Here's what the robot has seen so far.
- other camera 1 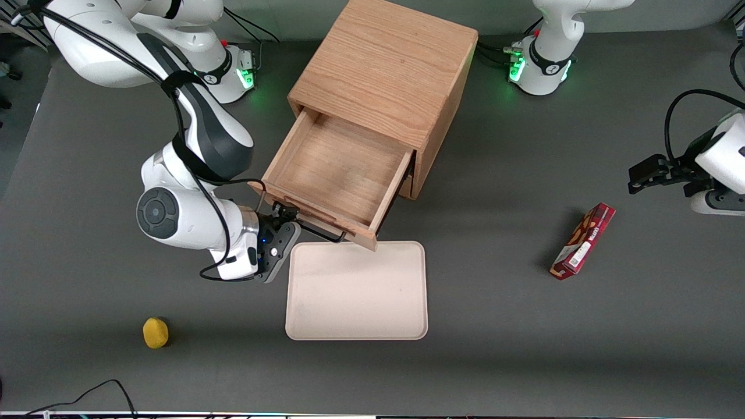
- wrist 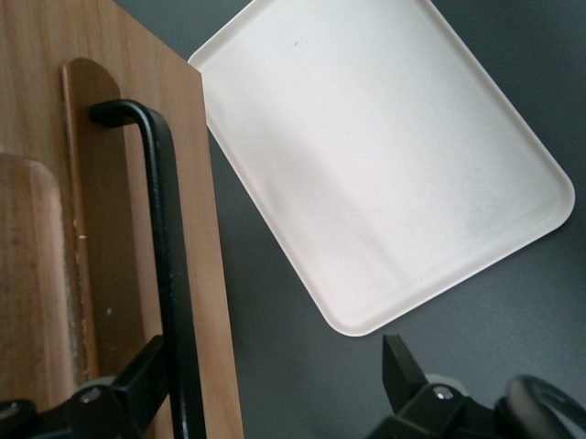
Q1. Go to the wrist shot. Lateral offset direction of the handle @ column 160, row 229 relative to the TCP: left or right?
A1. From what I can see, left.

